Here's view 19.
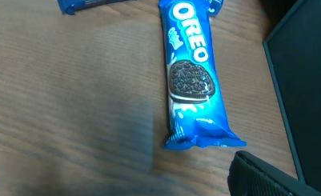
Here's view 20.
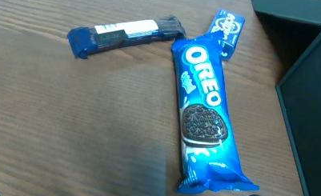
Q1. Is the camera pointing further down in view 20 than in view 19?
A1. No

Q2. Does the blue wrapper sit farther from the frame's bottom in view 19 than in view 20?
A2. Yes

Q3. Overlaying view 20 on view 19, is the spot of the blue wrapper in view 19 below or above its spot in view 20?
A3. Above

